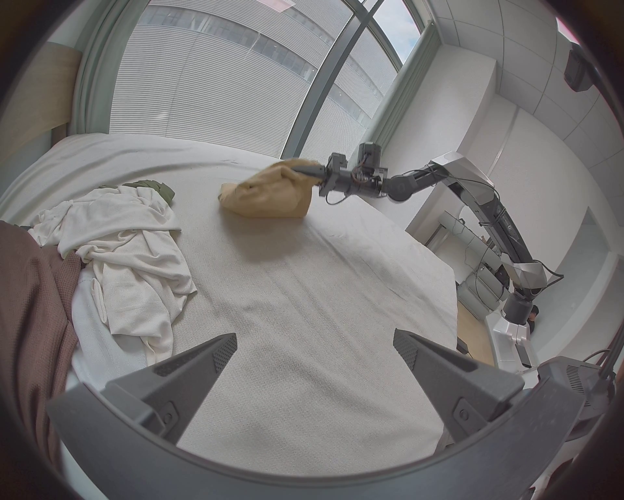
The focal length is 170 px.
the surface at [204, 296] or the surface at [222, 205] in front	the surface at [204, 296]
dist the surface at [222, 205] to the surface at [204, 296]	0.216 m
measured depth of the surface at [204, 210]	0.303 m
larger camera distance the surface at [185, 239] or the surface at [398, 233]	the surface at [398, 233]
